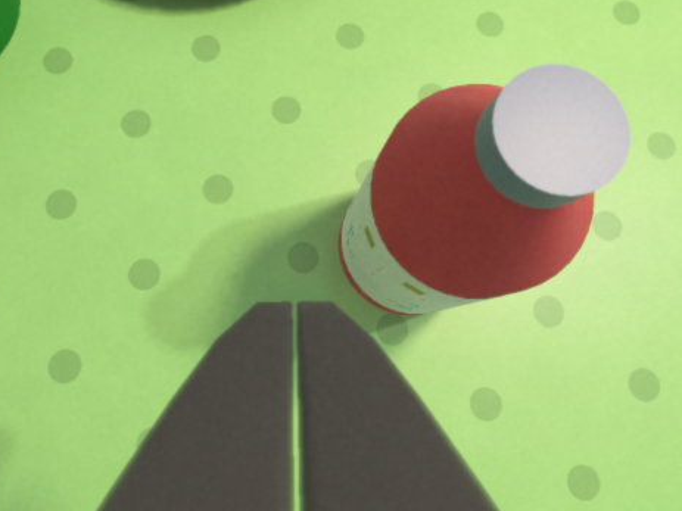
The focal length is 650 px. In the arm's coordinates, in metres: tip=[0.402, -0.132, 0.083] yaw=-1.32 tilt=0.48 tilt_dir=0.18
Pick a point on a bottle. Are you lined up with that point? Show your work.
Bottle: pixel (477, 190)
Spot straight below the gripper: (279, 338)
Offset right in the picture ~ 0.046 m
Offset up in the picture ~ 0.032 m
Picture right, in the arm's axes = (cos(yaw), sin(yaw)) = (cos(-1.32), sin(-1.32)) = (0.248, -0.969)
Picture up, in the arm's axes = (-sin(yaw), cos(yaw)) = (0.969, 0.248)
Move = offset right * picture right + offset up * picture up = 0.046 * (0.248, -0.969) + 0.032 * (0.969, 0.248) = (0.042, -0.037) m
Target = tip + move = (0.402, -0.132) + (0.042, -0.037) = (0.444, -0.169) m
Distance to move = sqrt(0.042**2 + (-0.037)**2) = 0.056 m
Lined up (within 0.02 m)? 0.056 >= 0.02, so no
